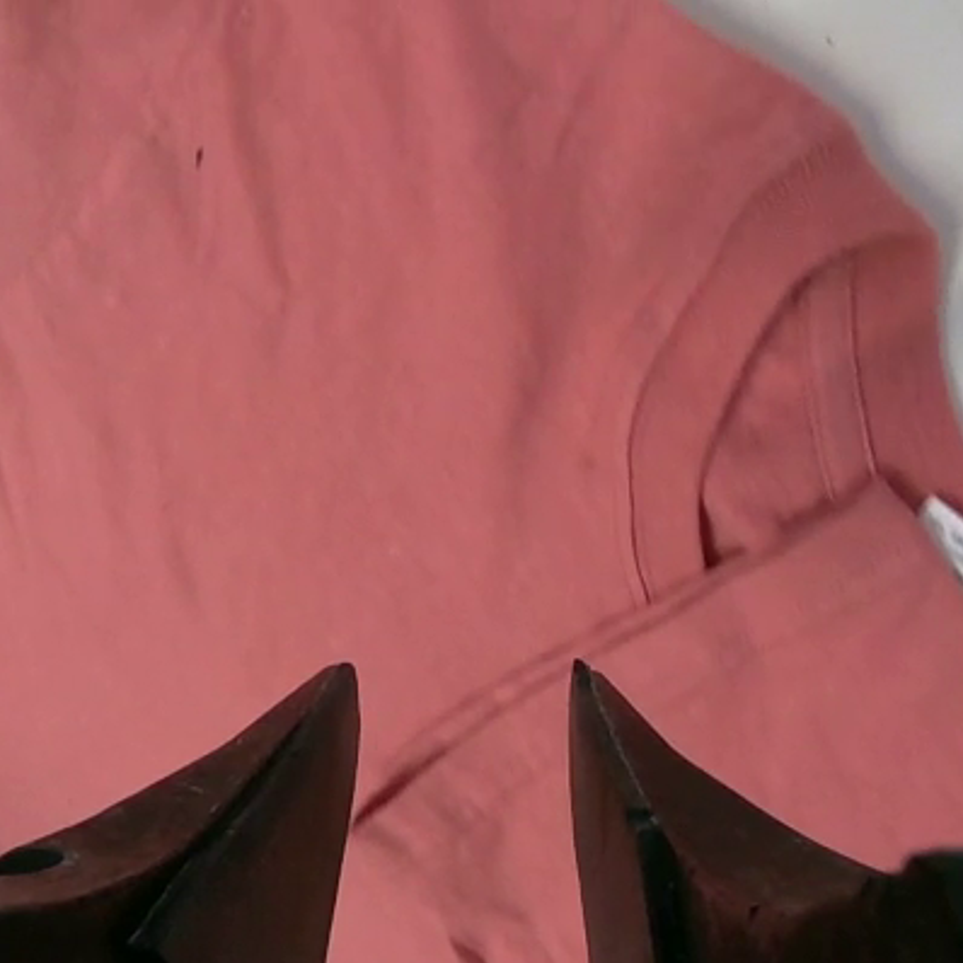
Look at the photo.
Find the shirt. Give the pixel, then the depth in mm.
(x=257, y=310), 255 millimetres
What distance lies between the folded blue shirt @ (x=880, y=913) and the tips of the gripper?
not found
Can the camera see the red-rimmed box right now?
no
